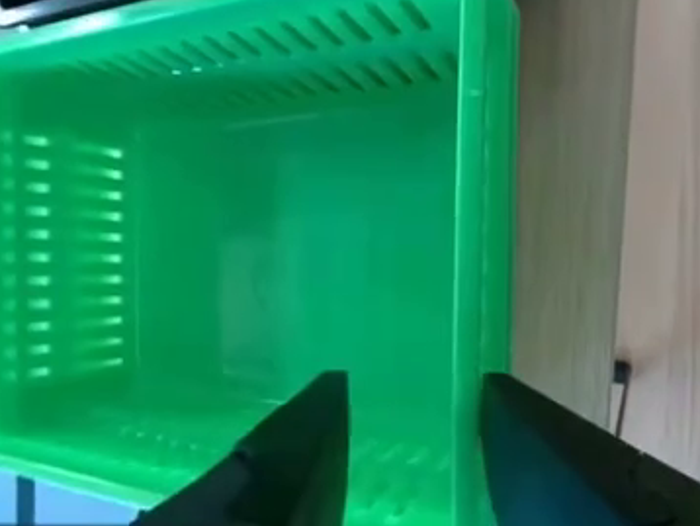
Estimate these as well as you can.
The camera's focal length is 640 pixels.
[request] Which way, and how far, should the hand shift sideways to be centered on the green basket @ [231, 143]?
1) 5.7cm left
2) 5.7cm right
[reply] 1
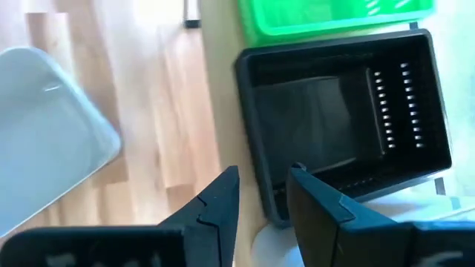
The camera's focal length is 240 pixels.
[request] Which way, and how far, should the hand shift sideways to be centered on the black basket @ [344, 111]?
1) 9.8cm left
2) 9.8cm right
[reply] 2
